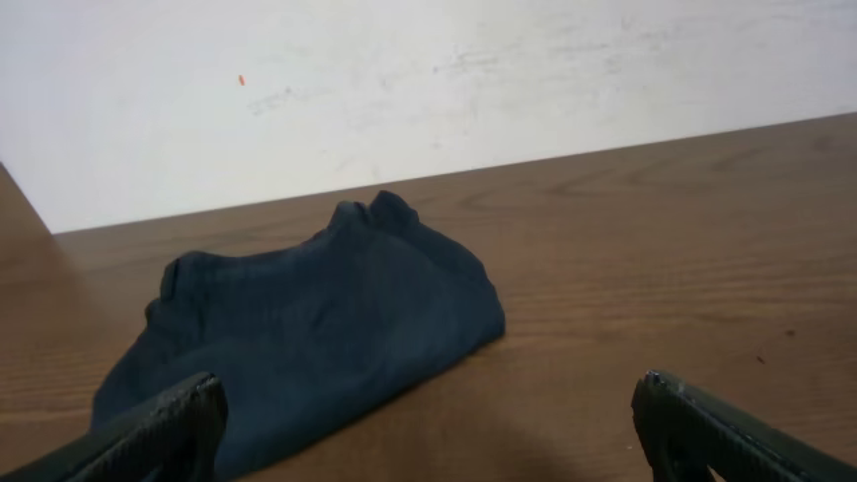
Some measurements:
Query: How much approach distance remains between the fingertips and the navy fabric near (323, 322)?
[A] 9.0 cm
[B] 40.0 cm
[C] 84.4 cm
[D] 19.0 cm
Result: D
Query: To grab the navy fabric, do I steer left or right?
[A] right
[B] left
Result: B
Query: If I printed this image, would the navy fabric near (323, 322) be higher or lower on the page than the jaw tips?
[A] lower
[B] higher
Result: B
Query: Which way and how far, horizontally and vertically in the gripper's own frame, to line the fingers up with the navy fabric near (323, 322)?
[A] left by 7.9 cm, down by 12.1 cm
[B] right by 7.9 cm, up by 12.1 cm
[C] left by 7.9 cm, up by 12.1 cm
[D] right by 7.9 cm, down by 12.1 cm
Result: A
